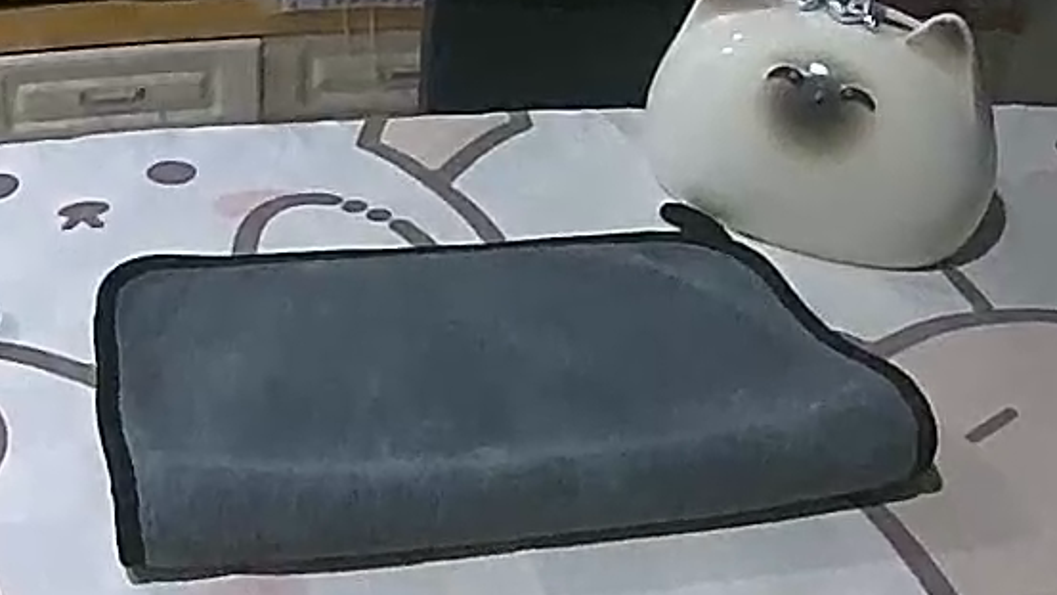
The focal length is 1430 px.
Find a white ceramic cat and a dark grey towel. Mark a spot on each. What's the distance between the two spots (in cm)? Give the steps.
White ceramic cat: pixel (843, 140), depth ≈ 63.2 cm
Dark grey towel: pixel (354, 408), depth ≈ 53.4 cm
Offset in the image plane ≈ 25.4 cm
Depth offset = 63.2 − 53.4 = 9.8 cm
Straight-line distance = √(offset in the image plane² + depth offset²) = √(25.4² + 9.8²) = 27.2 cm
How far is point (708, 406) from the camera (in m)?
0.542
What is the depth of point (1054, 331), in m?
0.629
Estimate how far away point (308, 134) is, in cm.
74.1
